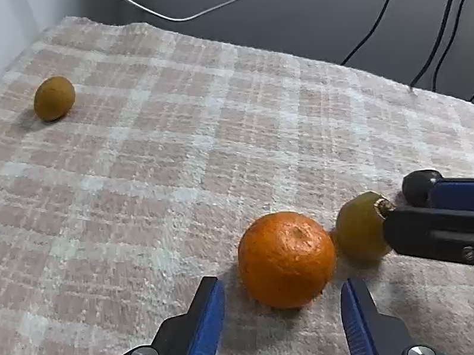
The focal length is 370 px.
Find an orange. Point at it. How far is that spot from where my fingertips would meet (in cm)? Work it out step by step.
Where the fingertips would meet: pixel (283, 288), depth ≈ 13.1 cm
Orange: pixel (285, 252), depth ≈ 13.0 cm
Forward = object depth − fingertip depth = 13.0 − 13.1 = -0.1 cm
Right of the fingertips ≈ 0.1 cm
Down from the fingertips ≈ -1.4 cm
Distance = √(forward² + right² + down²) = √((-0.1)² + 0.1² + (-1.4)²) = 1.4 cm
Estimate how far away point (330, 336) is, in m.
0.144
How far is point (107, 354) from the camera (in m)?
0.114
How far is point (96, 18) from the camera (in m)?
0.339
